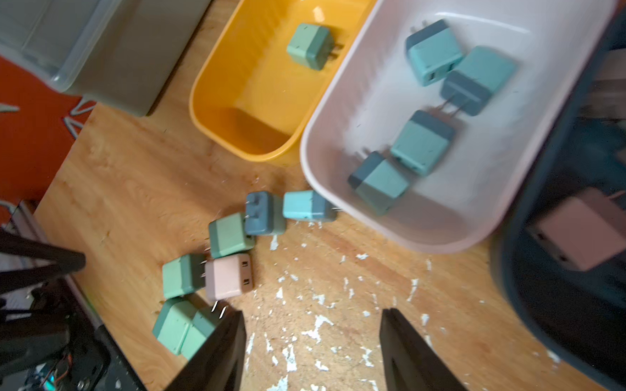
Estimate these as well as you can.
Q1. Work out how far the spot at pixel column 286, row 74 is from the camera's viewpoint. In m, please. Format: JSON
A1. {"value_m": 0.319}

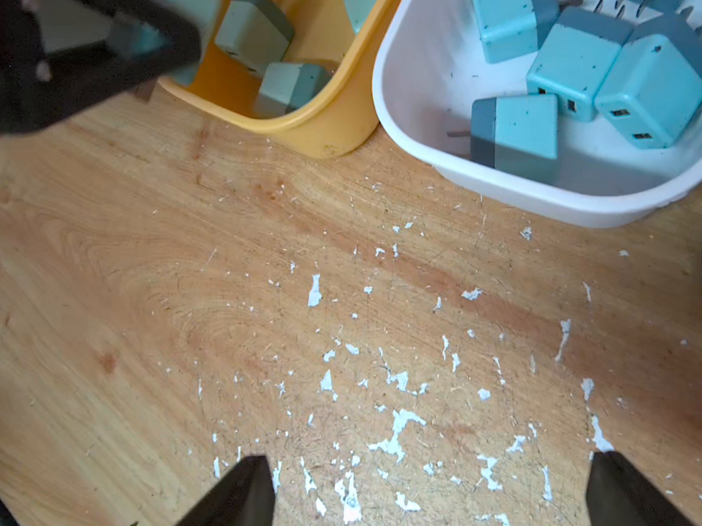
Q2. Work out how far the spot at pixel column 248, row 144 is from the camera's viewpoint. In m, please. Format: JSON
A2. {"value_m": 0.331}

